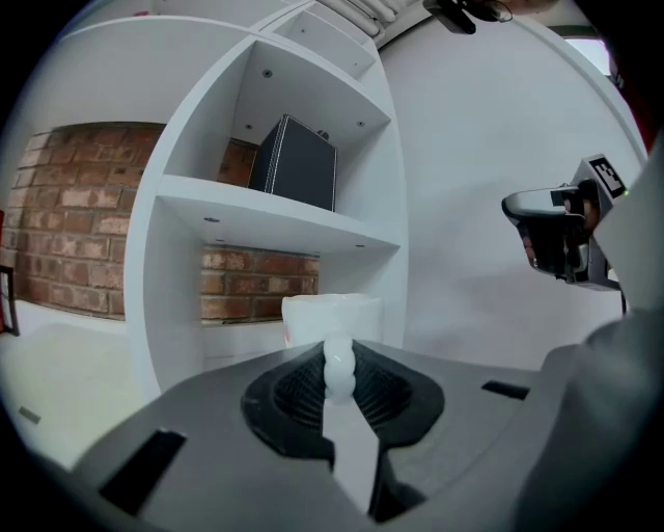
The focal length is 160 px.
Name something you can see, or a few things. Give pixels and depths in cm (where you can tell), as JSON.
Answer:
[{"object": "plain white wall", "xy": [477, 157]}, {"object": "brick back wall", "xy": [260, 282], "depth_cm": 39.0}, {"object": "black box", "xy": [299, 165], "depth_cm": 15.0}, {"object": "white cup", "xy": [332, 315], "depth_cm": 11.1}]

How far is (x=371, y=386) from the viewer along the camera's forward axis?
0.250ft

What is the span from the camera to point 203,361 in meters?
0.223

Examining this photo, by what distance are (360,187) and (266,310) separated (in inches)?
14.83

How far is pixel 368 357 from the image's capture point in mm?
83

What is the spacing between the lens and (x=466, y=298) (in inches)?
15.22

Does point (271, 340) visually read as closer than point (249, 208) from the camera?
No

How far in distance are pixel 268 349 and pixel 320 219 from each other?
1.095 ft

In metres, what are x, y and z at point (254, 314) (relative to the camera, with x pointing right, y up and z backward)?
(-0.206, -0.129, -0.375)

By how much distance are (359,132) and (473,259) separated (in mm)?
463

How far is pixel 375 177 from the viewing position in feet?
0.852

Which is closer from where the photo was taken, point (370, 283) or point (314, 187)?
point (314, 187)

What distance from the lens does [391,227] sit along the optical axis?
0.761 feet

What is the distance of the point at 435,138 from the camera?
18.15 inches

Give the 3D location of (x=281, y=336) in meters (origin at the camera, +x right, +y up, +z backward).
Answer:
(-0.123, -0.170, -0.345)

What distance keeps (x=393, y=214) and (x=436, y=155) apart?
513mm

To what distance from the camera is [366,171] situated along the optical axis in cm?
27.4
